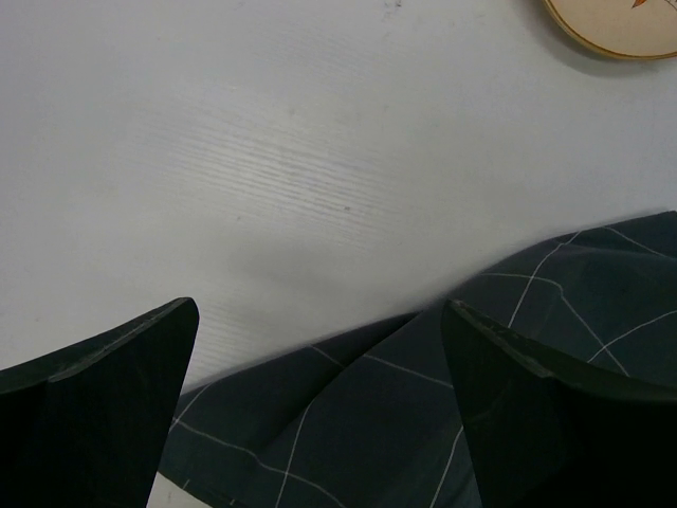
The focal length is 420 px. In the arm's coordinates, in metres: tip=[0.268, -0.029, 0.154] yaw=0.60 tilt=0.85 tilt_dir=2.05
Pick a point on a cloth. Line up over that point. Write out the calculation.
Cloth: at (346, 422)
Where the gripper would land: (299, 277)
Error right in the image ≈ 0.028 m
Error up in the image ≈ -0.090 m
Image right, in the arm's axes = (cos(yaw), sin(yaw)) = (cos(0.60), sin(0.60)) = (0.825, 0.565)
Image up, in the arm's axes = (-sin(yaw), cos(yaw)) = (-0.565, 0.825)
Move = error right * image right + error up * image up = 0.028 * (0.825, 0.565) + (-0.090) * (-0.565, 0.825) = (0.074, -0.058) m
Goal = tip + move = (0.268, -0.029) + (0.074, -0.058) = (0.342, -0.087) m
Distance to move = sqrt(0.074^2 + (-0.058)^2) = 0.094 m
Lined up before moving (within 0.02 m)? 0.094 >= 0.02, so no
